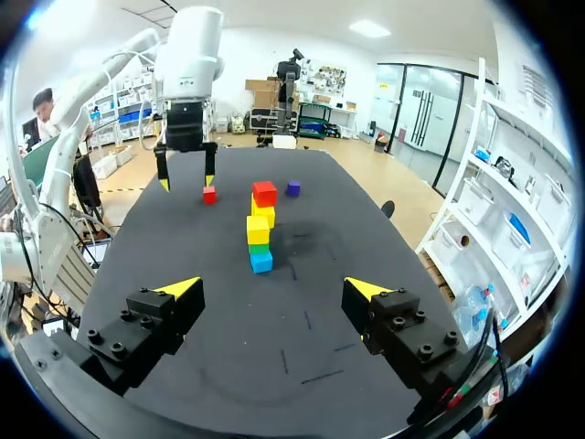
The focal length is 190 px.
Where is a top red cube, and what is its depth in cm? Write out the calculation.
Position in the image: (265, 191)
Edges: (265, 181), (265, 207)
Size in pixels = 207 - 181 = 26 px
Physical size ≈ 4.0 cm
Depth = focal length · physical size / size in pixels = 190 · 4.0 / 26 = 29.2 cm
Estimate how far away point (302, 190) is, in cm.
53.5
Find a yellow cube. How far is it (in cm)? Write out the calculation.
Position in the image: (257, 224)
Edges: (258, 216), (258, 243)
Size in pixels = 243 - 216 = 27 px
Physical size ≈ 4.0 cm
Depth = focal length · physical size / size in pixels = 190 · 4.0 / 27 = 28.1 cm
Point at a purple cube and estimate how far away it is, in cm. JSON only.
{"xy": [293, 189], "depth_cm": 50.1}
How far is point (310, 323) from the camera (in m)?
0.24
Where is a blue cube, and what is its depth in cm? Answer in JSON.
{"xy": [260, 261], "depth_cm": 29.2}
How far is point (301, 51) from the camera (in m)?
3.17
